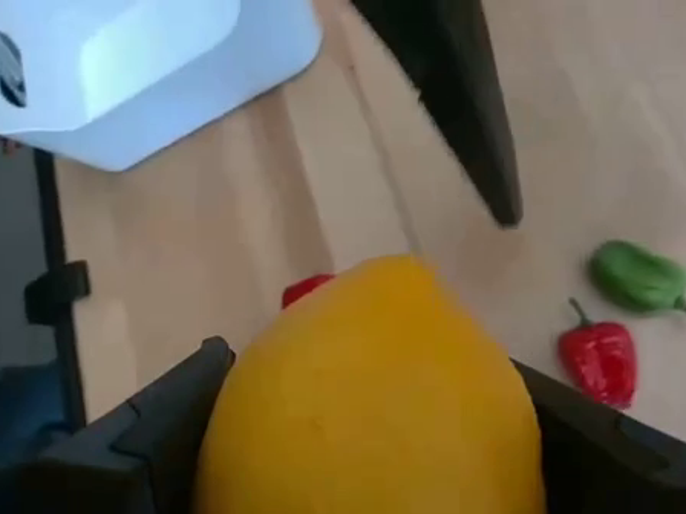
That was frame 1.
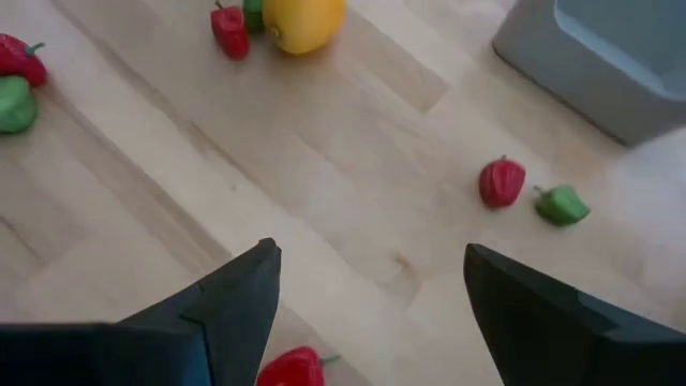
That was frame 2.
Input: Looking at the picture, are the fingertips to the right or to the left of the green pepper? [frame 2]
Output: Right.
